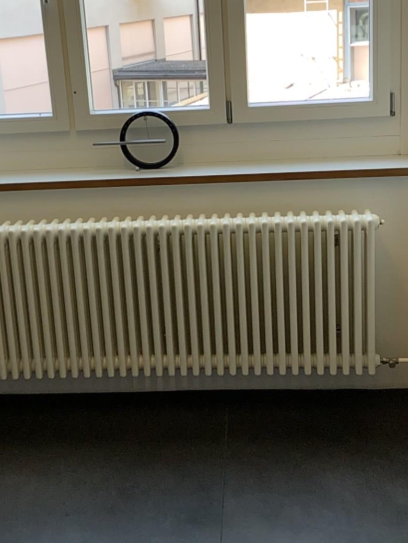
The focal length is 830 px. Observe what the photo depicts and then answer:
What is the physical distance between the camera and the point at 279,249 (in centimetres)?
300

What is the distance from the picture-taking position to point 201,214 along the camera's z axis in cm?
310

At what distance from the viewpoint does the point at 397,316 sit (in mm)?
3189

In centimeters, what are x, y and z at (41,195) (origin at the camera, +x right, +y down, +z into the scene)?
(-62, -29, 315)

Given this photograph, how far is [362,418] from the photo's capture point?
122 inches

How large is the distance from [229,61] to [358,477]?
152 centimetres

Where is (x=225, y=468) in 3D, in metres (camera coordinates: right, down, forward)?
(0.07, 0.64, 2.82)

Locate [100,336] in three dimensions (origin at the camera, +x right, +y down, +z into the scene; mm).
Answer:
(-389, 238, 3153)

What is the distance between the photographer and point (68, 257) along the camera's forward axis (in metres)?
3.03

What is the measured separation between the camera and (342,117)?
3145mm

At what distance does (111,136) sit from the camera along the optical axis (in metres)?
3.21

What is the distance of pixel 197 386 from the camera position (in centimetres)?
331

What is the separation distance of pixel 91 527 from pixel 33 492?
29 cm

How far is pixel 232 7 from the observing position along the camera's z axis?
2.99 m

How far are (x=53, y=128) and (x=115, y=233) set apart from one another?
1.82 ft
